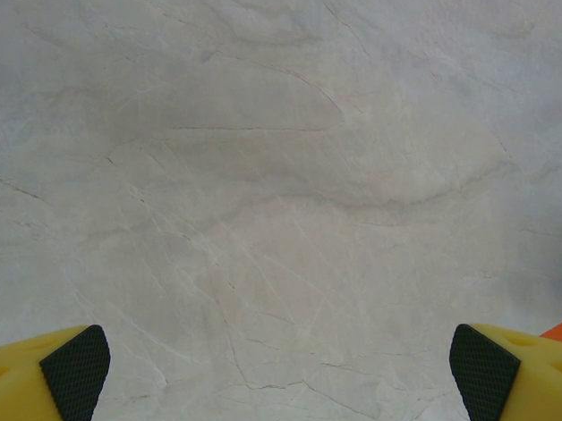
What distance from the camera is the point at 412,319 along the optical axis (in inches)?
9.97

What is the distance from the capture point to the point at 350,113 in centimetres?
25.4

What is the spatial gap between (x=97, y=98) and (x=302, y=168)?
0.129 metres

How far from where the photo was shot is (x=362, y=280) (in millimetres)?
242

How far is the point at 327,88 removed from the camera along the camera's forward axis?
249 mm

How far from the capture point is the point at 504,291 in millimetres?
288

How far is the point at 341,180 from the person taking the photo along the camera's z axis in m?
0.245

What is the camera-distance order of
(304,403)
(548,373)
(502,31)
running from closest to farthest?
1. (548,373)
2. (304,403)
3. (502,31)

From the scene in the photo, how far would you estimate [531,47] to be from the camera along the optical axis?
0.337 m

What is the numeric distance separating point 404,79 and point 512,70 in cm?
12.9

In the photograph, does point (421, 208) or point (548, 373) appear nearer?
point (548, 373)

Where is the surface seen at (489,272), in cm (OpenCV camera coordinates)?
(16.8, 5.0, 28.5)

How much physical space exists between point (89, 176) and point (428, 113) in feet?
0.812

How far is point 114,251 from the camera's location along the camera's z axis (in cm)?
18.9

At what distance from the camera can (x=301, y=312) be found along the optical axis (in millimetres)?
223

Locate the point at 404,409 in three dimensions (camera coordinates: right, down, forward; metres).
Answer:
(0.086, 0.138, 0.243)

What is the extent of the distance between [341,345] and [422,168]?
14.6 cm

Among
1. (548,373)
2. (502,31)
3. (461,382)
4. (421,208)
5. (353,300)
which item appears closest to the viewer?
(548,373)

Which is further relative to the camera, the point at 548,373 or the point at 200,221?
the point at 200,221

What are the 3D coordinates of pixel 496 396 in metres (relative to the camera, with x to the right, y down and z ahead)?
(0.047, 0.041, 0.076)

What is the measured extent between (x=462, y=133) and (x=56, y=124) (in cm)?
29.2

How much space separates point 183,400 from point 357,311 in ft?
0.398
